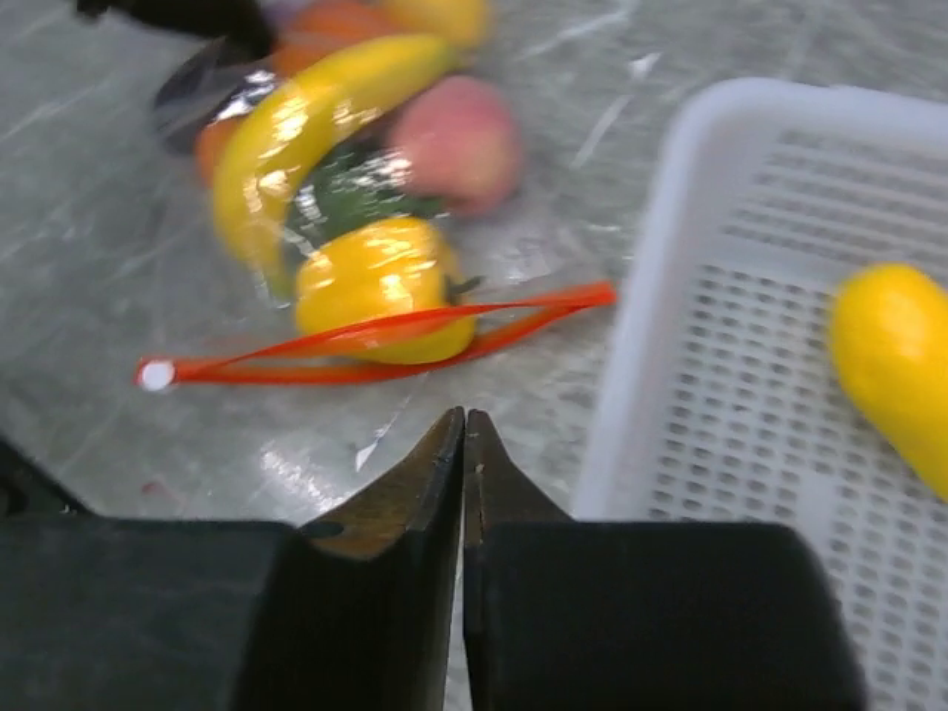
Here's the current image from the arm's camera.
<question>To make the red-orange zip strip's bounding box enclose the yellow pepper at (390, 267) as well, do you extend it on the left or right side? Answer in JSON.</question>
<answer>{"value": "left"}</answer>
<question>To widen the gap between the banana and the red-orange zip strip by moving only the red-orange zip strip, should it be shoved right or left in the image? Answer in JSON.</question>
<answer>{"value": "right"}</answer>
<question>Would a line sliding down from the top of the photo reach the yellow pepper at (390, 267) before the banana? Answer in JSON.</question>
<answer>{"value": "no"}</answer>
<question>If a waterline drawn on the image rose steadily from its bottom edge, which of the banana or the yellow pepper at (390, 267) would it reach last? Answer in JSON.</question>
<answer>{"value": "the banana"}</answer>
